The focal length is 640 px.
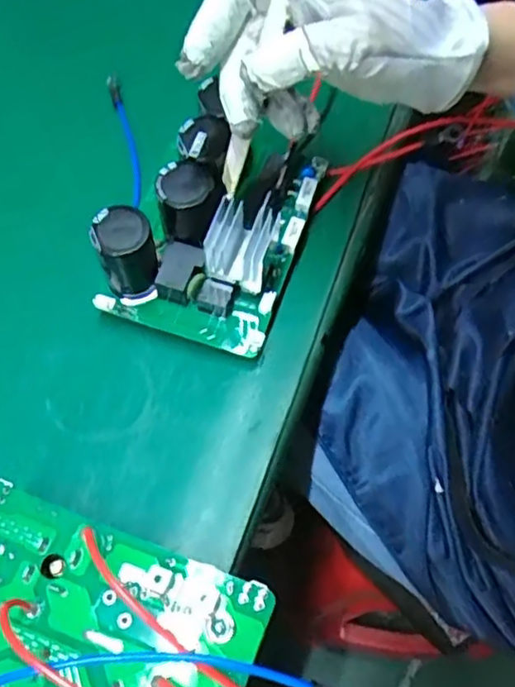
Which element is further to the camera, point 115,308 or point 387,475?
point 387,475

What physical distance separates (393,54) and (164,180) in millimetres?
141

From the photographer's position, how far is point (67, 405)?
1.302 feet

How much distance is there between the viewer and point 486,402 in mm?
459

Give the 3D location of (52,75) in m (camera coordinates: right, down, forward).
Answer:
(-0.248, -0.321, 0.797)

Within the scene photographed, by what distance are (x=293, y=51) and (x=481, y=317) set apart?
0.834ft

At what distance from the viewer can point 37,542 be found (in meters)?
0.304

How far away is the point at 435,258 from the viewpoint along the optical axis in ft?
1.709

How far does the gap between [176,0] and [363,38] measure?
0.322m

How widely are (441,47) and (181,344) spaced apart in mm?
217

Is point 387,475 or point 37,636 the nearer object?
point 37,636

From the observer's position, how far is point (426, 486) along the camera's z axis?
45.3 centimetres

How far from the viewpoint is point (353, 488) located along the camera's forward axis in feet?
1.596

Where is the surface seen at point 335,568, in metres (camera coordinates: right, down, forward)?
(0.083, 0.242, 0.669)

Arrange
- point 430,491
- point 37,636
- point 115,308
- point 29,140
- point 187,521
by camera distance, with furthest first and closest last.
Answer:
point 29,140 > point 430,491 > point 115,308 > point 187,521 > point 37,636

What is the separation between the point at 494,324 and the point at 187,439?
242 mm

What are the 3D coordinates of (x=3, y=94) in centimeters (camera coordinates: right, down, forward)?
(-30.8, -29.9, 79.8)

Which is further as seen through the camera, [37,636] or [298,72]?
[298,72]

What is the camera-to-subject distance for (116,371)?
41.0cm

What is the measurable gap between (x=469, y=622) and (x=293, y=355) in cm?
24.1

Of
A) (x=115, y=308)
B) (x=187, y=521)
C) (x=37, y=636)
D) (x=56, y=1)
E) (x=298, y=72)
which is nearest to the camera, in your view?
(x=37, y=636)

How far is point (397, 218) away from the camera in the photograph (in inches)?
20.58

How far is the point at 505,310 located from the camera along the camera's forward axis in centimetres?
47.0
